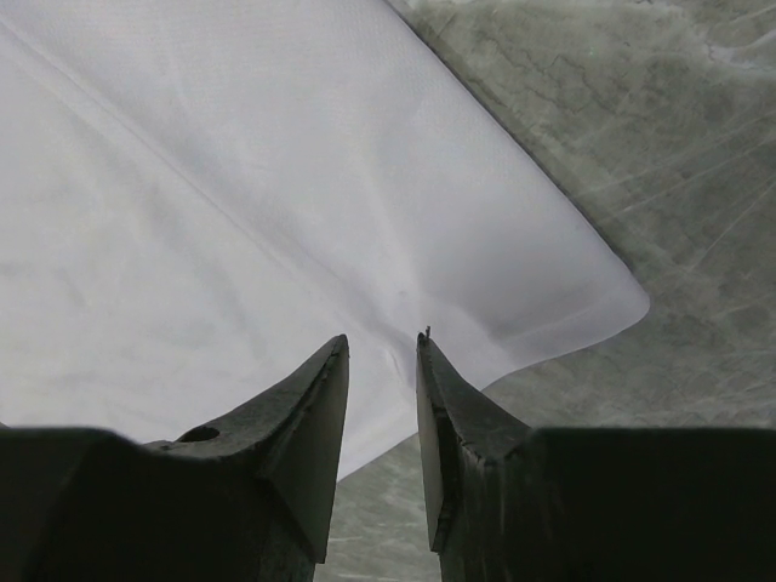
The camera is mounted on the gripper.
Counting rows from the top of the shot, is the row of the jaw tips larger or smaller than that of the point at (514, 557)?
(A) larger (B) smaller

B

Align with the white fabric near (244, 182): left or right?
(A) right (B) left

B

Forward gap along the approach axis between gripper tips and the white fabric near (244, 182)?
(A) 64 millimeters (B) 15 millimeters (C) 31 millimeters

A

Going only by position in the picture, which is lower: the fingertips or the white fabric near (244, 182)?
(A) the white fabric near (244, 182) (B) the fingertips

B

